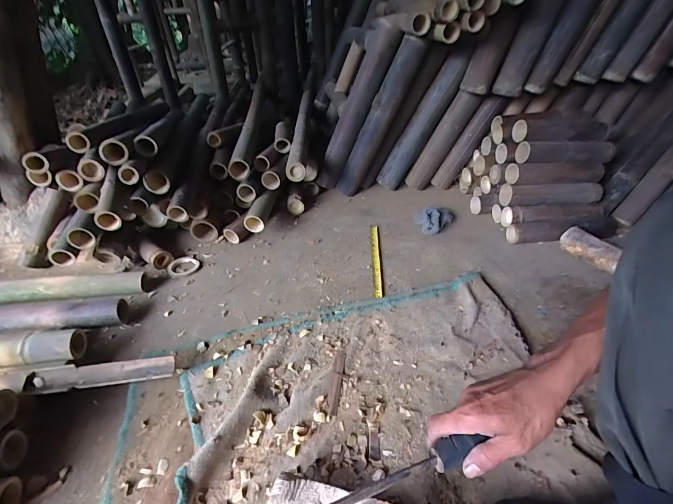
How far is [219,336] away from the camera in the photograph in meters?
0.700

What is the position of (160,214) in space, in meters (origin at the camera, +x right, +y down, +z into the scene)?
(-0.461, -0.097, 0.905)

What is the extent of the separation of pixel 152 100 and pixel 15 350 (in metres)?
1.873

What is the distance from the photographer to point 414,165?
1122 millimetres

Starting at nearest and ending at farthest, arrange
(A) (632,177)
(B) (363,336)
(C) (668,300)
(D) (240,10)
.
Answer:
(C) (668,300)
(B) (363,336)
(A) (632,177)
(D) (240,10)

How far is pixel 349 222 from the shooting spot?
41.15 inches

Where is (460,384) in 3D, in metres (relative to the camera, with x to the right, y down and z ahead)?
(0.222, 0.237, 0.614)

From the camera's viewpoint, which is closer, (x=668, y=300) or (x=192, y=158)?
(x=668, y=300)

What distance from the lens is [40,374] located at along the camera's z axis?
569mm

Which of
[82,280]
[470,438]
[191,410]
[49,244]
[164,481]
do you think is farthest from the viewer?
[49,244]

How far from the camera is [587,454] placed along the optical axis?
50.5 centimetres

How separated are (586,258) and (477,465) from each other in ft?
2.232

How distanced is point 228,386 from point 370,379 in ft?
0.836

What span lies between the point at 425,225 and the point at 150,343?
72.9cm

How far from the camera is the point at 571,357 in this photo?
1.218ft

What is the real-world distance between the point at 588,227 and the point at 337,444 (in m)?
0.822

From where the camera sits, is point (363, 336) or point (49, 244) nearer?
point (363, 336)

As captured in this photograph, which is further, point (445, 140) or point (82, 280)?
point (445, 140)

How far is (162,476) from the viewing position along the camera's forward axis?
0.503 meters

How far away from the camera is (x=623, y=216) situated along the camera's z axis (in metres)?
0.939

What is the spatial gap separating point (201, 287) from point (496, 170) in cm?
83.9

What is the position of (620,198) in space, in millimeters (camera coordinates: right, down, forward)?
(782, -148, 949)

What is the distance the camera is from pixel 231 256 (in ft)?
3.004
